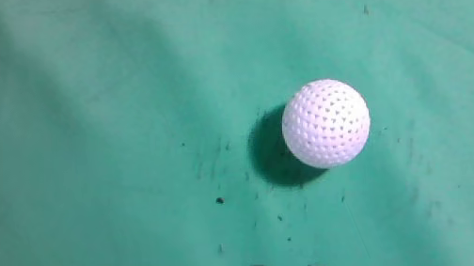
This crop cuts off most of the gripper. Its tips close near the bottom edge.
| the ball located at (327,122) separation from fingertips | 9.4 cm. |
